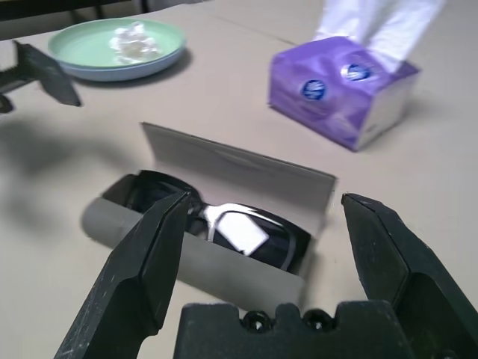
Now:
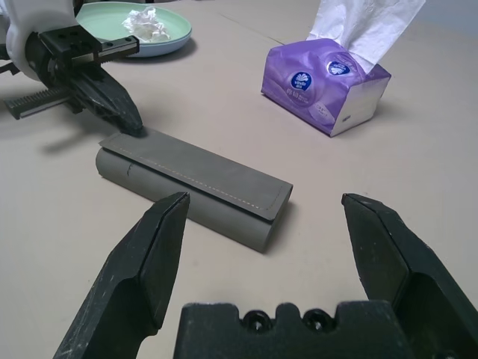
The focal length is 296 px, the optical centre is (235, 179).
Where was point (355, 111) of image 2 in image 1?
[381, 118]
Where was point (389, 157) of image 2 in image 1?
[428, 170]
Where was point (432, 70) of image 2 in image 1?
[458, 51]
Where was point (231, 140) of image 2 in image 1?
hidden
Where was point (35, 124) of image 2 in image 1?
[15, 178]
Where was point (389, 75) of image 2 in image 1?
[418, 71]
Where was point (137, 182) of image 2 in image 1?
hidden
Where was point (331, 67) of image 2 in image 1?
[349, 72]
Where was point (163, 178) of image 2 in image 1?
hidden
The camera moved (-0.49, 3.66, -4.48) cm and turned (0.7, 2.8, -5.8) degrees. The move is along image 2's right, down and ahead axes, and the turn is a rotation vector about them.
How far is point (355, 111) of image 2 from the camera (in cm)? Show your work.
Match in image 1: (381, 118)
Lens distortion: small
Corrected for the turn = (381, 118) rotated by (-0.7, -2.8, 5.8) degrees = (368, 137)
Disparity in y = 137 - 111 = 26 px
Pixels from centre = 137 - 179 = -42 px
Depth = (focal length * move down - pixels from centre * move ahead) / disparity = (296 * 3.66 - (-42) * (-4.48)) / 26 = (1083.36 - 188.16) / 26 = 895.2 / 26 = 34.4 cm
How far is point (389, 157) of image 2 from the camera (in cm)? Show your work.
Match in image 1: (428, 170)
Lens distortion: small
Corrected for the turn = (428, 170) rotated by (-0.7, -2.8, 5.8) degrees = (408, 192)
Disparity in y = 192 - 157 = 35 px
Pixels from centre = 192 - 179 = 13 px
Depth = (focal length * move down - pixels from centre * move ahead) / disparity = (296 * 3.66 - 13 * (-4.48)) / 35 = (1083.36 - (-58.24)) / 35 = 1141.6 / 35 = 32.6 cm
